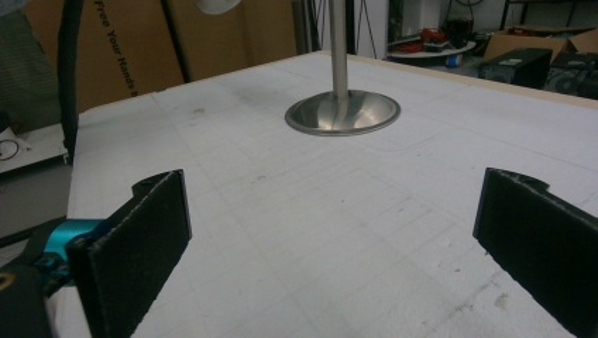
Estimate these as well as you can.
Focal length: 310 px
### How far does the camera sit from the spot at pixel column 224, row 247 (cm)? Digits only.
21.4

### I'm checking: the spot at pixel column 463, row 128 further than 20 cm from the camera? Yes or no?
yes

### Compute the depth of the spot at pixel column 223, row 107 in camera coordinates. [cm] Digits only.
47.9

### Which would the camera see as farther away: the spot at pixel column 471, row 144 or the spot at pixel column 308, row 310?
spot at pixel column 471, row 144

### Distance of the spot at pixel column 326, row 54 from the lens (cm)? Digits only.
72.0

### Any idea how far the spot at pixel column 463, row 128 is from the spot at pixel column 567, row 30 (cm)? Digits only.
291.4

